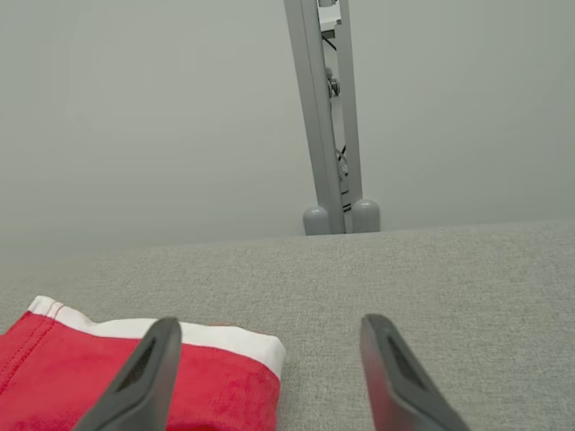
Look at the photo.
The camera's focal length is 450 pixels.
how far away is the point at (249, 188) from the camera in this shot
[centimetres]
Close to 65.7 centimetres.
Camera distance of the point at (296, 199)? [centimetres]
The camera is 65.6 centimetres from the point at (296, 199).
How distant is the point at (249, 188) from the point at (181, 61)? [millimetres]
They're about 192 millimetres apart.
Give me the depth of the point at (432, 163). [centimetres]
61.1 centimetres.
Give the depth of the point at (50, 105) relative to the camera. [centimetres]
Maybe 62.2 centimetres.
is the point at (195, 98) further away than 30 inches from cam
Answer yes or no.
No
